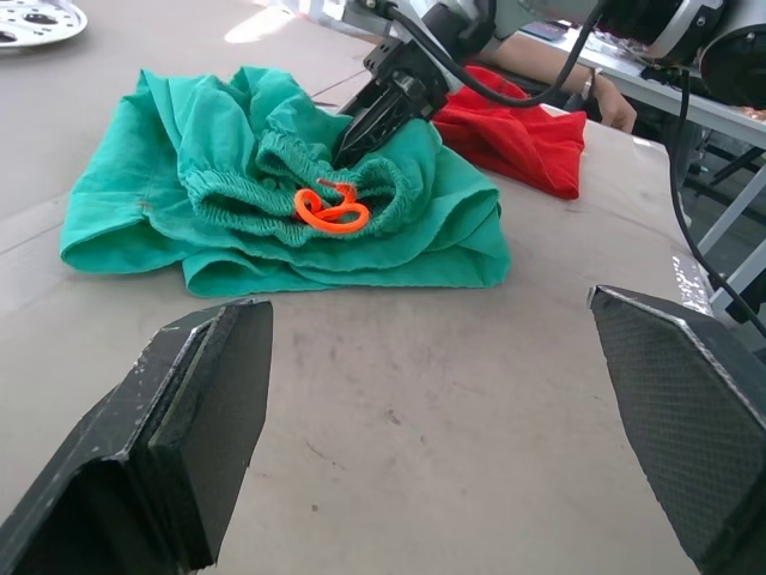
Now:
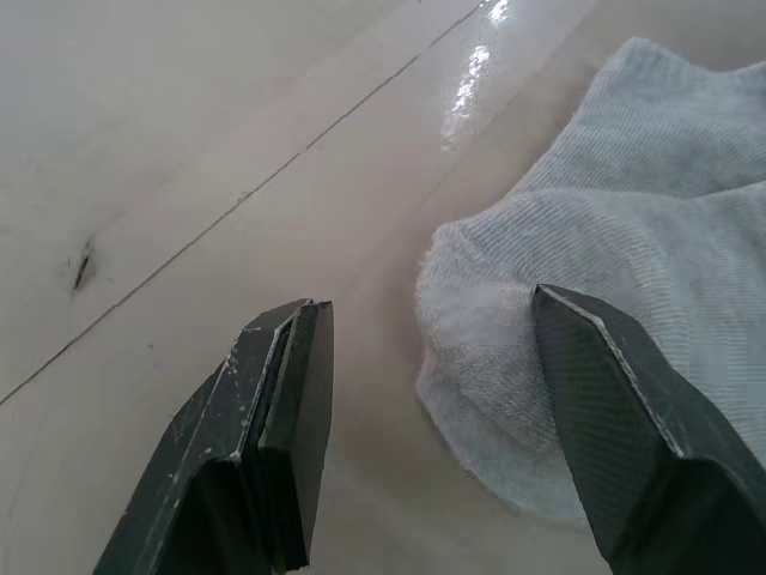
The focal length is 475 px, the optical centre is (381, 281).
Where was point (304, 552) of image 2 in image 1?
on the gripper
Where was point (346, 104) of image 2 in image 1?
out of view
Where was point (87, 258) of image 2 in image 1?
out of view
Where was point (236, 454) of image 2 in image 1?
on the gripper
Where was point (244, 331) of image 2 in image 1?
on the gripper
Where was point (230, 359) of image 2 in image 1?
on the gripper
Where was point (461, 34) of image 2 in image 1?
hidden
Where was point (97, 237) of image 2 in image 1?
out of view
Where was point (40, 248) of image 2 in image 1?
out of view
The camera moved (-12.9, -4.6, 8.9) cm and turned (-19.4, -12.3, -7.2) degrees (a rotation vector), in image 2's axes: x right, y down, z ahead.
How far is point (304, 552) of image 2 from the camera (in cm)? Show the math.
In image 1: it moves with the camera, so can't triangulate
Estimated depth ~ 6.5 cm
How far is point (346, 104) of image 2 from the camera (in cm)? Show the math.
In image 1: out of view, so can't triangulate
Estimated depth ~ 15.9 cm
